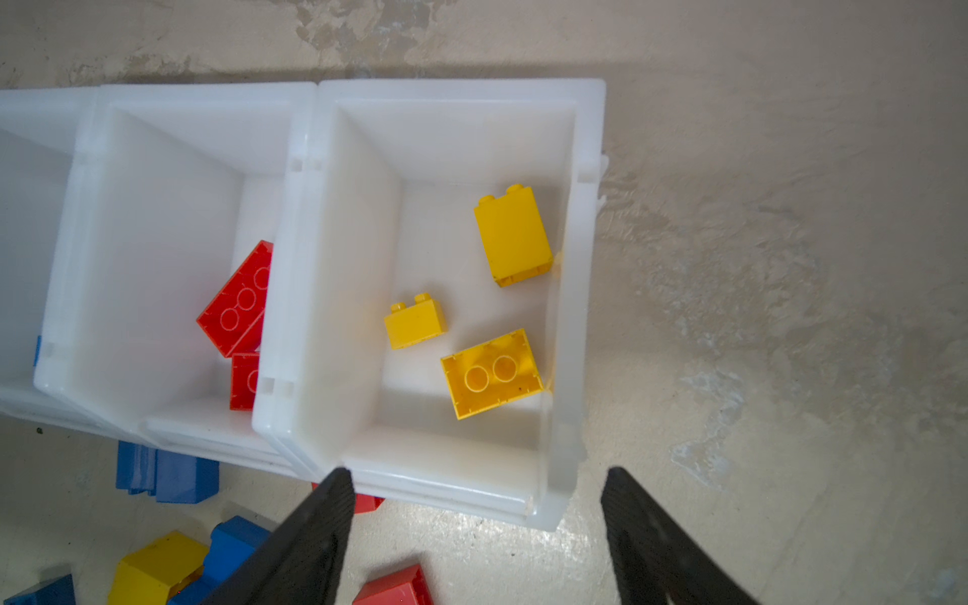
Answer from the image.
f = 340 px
Operator: Which side of the fingers is the yellow brick at 492,374 on, and how far over?
Robot: 0.009 meters to the right
Operator: fingertips to the yellow brick at 492,374, forward component along the approach axis only?
Robot: 0.085 meters
